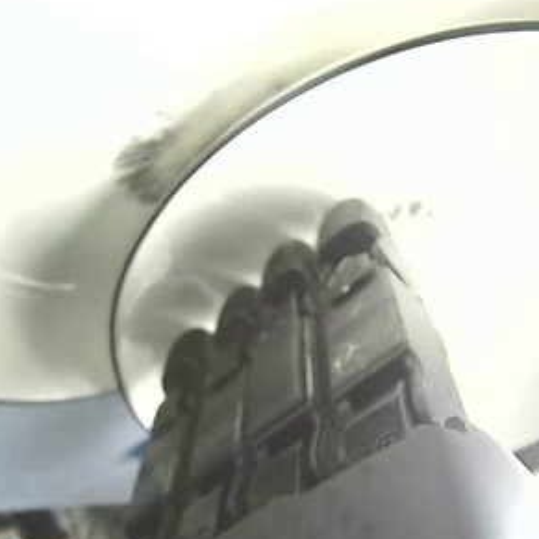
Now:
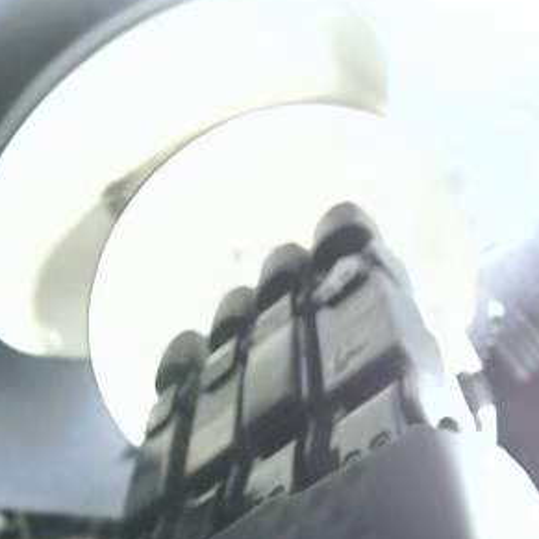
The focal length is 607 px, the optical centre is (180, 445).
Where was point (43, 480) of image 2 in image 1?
[29, 484]
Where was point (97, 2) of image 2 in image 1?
out of view
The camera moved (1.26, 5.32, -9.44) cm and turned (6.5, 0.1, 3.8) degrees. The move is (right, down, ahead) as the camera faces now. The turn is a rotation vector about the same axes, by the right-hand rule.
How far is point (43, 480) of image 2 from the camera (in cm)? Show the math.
Same point in image 1: (29, 484)
Lens distortion: small
Corrected for the turn = (29, 484) rotated by (-6.5, -0.1, -3.8) degrees = (31, 564)
Shift in y = 564 - 480 = 84 px
Pixels from centre = 564 - 445 = 119 px
Depth = (focal length × move down - pixels from centre × move ahead) / shift = (607 × 5.32 - 119 × (-9.44)) / 84 = (3229.24 - (-1123.36)) / 84 = 4352.6 / 84 = 51.8 cm
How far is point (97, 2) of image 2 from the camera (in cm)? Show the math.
Same point in image 1: out of view, so can't triangulate
Depth by eye ≈ 18.2 cm
